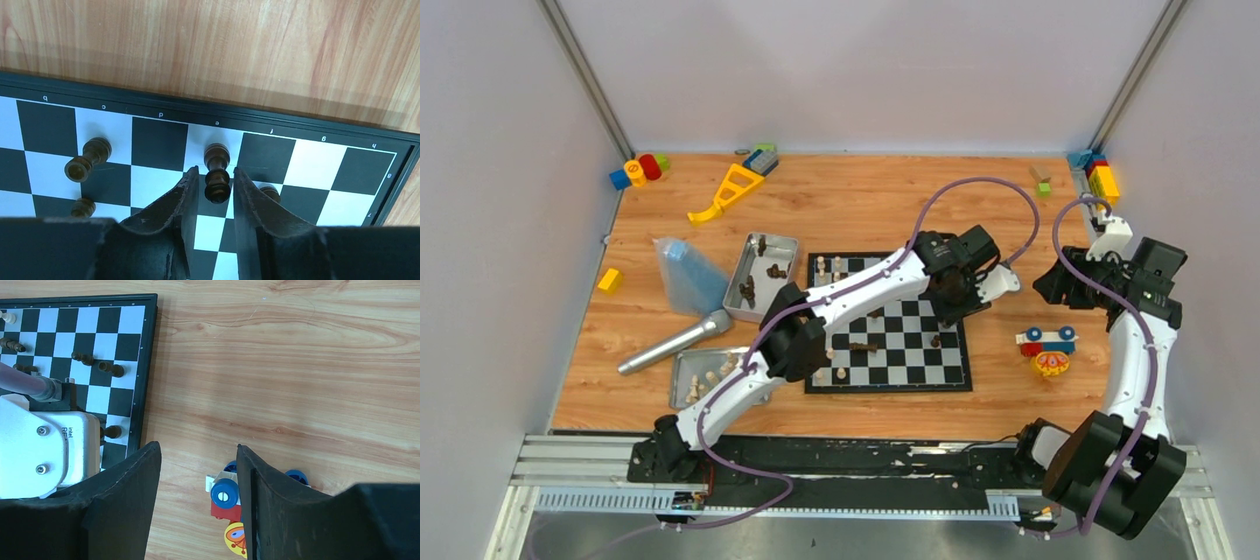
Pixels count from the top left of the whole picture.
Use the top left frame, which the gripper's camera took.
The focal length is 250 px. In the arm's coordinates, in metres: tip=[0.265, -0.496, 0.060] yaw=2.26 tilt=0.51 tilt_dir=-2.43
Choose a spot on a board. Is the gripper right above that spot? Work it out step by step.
Board: at (340, 166)
Going straight down, the gripper lands at: (216, 171)
Error right in the picture: about 0.085 m
Error up in the picture: about -0.007 m
Picture right, in the arm's axes = (cos(yaw), sin(yaw)) = (cos(2.26), sin(2.26)) = (-0.636, 0.772)
Picture up, in the arm's axes = (-sin(yaw), cos(yaw)) = (-0.772, -0.636)
Move = error right * picture right + error up * picture up = 0.085 * (-0.636, 0.772) + (-0.007) * (-0.772, -0.636) = (-0.049, 0.070) m
Target = tip + move = (0.265, -0.496) + (-0.049, 0.070) = (0.216, -0.426) m
Length of the move = sqrt((-0.049)^2 + 0.070^2) = 0.085 m
Lined up (within 0.02 m)? 0.085 >= 0.02, so no
